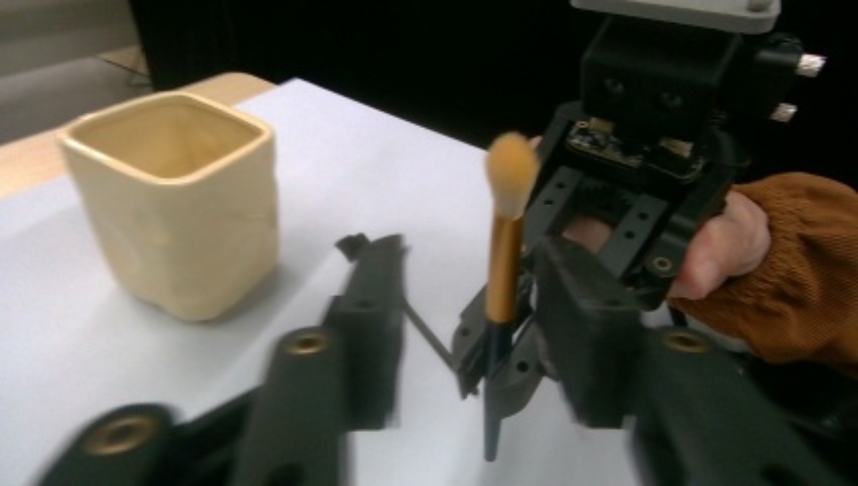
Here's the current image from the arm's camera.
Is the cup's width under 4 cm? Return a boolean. False
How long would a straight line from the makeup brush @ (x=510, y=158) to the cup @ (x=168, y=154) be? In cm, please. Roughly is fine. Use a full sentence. The distance of the makeup brush @ (x=510, y=158) from the cup @ (x=168, y=154) is about 28 cm.
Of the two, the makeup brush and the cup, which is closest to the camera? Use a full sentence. Of the cup and the makeup brush, the one nearer the lens is the makeup brush.
